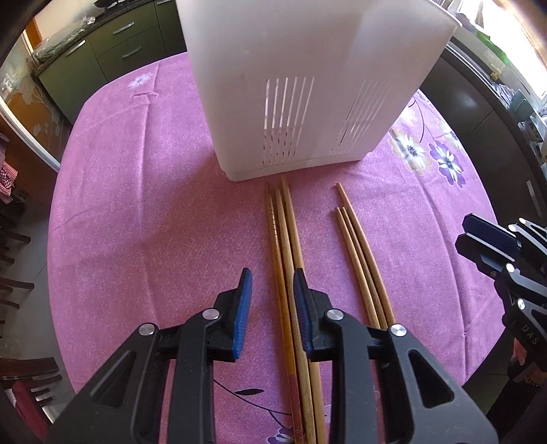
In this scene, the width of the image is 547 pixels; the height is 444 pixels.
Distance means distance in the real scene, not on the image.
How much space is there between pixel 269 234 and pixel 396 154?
162 mm

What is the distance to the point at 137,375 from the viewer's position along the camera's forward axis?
0.041m

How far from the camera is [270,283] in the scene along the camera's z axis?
144 mm

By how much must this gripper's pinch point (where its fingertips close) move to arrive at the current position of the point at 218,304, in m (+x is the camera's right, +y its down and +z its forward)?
(-0.024, 0.002, -0.041)

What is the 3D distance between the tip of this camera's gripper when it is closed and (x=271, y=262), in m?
0.019

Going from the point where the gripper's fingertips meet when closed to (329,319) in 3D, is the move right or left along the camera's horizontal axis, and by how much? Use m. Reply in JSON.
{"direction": "right", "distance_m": 0.023}

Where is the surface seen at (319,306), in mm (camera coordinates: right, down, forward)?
(21, 36, 85)

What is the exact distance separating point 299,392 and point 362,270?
0.105 metres

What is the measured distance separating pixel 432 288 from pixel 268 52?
0.699 ft

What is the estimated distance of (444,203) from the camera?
175 millimetres

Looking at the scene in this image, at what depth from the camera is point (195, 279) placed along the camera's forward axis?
14.1 centimetres

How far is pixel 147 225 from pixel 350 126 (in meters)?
0.171

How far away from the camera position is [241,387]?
0.384 feet

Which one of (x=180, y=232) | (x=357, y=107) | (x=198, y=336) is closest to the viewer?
(x=198, y=336)

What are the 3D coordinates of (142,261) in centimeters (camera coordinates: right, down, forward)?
(-10.2, 2.9, 14.2)

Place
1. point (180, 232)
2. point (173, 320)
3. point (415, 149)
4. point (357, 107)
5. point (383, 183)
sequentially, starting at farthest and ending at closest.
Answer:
point (415, 149) > point (383, 183) > point (180, 232) > point (173, 320) > point (357, 107)

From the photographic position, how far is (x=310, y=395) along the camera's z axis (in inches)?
4.53

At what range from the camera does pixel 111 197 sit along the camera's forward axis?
0.158 m

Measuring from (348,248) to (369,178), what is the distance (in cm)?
7.2

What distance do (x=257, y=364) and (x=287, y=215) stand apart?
114mm

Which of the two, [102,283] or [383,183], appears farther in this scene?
[383,183]

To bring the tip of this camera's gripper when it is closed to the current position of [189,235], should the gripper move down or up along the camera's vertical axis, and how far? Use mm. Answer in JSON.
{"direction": "up", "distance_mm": 26}

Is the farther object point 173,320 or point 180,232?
point 180,232

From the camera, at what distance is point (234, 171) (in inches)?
5.88

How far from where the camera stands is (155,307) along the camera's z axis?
0.432ft

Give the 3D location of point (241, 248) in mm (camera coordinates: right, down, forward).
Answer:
(-21, 18, 151)

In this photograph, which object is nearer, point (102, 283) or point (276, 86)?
point (276, 86)
